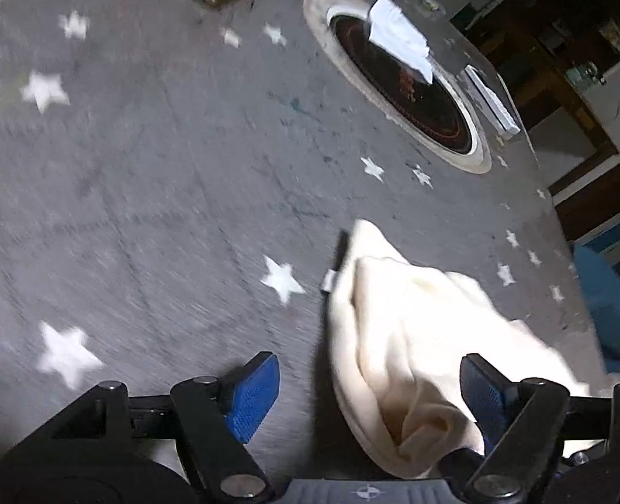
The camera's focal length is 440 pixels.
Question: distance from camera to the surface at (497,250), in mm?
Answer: 390mm

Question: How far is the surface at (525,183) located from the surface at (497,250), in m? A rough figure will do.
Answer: 0.26m

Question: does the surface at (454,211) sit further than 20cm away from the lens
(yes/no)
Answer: Yes

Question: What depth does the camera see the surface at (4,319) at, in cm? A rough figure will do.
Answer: 13cm

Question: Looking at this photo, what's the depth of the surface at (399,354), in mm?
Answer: 191mm

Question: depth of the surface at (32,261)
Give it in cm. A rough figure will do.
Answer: 14cm

